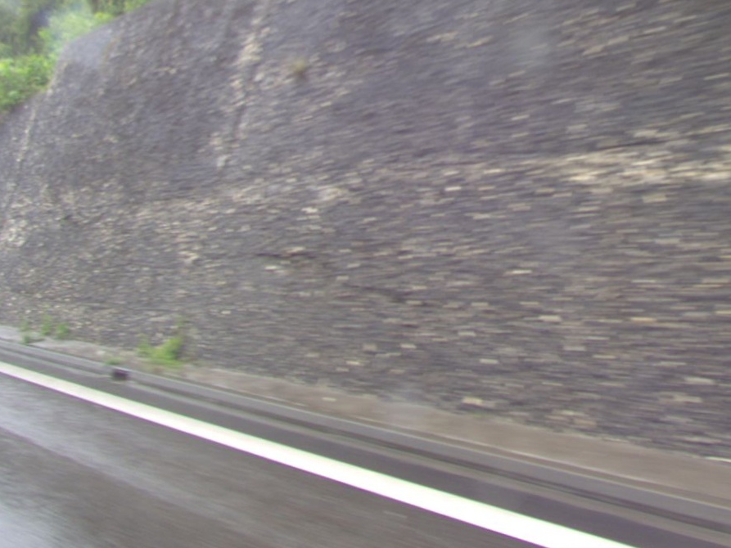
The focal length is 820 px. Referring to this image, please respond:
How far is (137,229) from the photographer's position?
13.2 metres

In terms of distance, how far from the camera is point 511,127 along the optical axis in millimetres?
7245

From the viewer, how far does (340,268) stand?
8774 mm

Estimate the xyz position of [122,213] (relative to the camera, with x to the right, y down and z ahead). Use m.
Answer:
(-3.86, -0.96, 13.84)

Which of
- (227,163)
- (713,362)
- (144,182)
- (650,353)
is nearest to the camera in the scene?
(713,362)

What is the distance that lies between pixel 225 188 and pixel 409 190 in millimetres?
3880

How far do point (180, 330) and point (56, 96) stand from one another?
10303 millimetres

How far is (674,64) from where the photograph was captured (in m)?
6.03

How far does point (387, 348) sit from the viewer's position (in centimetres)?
786

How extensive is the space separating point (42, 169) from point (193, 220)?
26.3 ft

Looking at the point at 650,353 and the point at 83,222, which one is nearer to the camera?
the point at 650,353

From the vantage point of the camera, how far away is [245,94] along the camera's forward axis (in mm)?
11773

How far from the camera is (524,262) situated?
6826mm

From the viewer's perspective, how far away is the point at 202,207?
11.8 metres

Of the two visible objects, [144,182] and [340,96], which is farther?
[144,182]

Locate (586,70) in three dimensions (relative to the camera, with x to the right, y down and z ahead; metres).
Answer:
(1.86, -1.66, 6.63)

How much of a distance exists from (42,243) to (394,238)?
35.5 feet

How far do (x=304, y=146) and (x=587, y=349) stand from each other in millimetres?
5060

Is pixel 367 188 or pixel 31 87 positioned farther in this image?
pixel 31 87

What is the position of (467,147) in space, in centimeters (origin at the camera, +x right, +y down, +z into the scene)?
(97, -117, 769)

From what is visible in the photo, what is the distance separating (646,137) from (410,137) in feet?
9.35

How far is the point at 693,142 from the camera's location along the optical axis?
5.80 m

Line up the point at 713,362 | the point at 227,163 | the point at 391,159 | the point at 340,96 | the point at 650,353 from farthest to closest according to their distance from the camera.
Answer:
the point at 227,163 > the point at 340,96 > the point at 391,159 > the point at 650,353 > the point at 713,362
